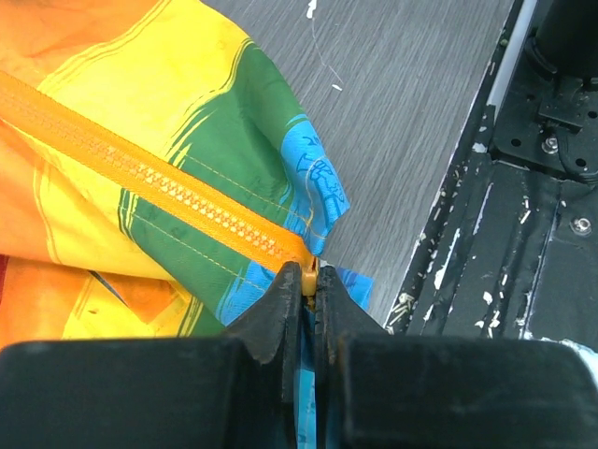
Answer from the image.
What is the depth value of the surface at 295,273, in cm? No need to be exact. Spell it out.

thirteen centimetres

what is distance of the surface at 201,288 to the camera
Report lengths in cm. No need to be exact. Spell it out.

fifteen centimetres

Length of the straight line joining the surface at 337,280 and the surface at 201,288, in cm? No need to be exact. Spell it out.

six centimetres

